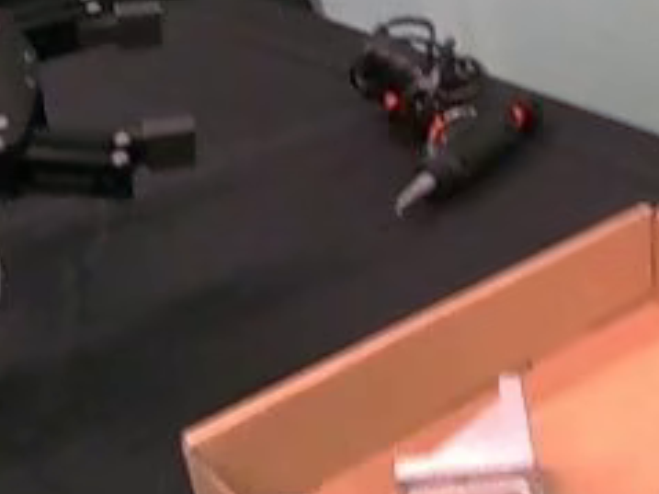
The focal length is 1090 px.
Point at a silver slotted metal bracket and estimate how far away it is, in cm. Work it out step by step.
Position in the image: (470, 492)
Opposite edges: (395, 487), (536, 460)
Apparent span = √((536 − 395)² + (487 − 460)²) = 144 px
True span ≈ 4.0 cm
Distance from the camera = focal length × true span / apparent span = 1090 × 4.0 / 144 = 30.3 cm
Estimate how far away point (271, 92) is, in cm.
68.7
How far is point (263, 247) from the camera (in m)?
0.50
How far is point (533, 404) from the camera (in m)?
0.38
